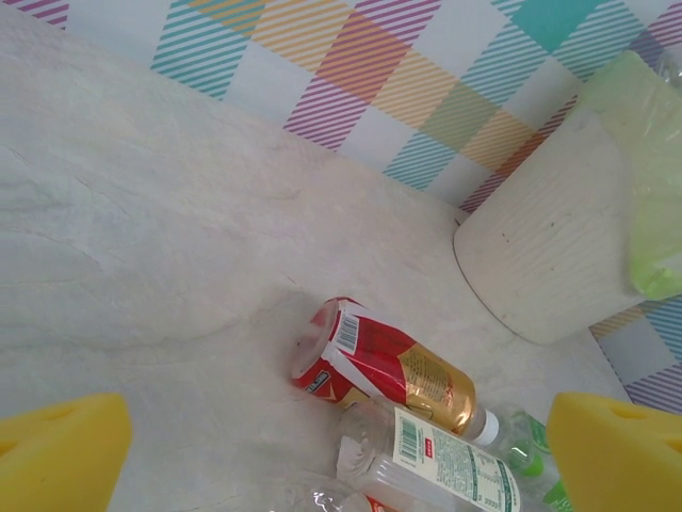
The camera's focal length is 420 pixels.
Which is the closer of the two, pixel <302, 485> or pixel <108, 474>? pixel <108, 474>
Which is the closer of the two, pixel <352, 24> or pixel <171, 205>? pixel <171, 205>
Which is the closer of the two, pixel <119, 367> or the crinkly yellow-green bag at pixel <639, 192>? pixel <119, 367>
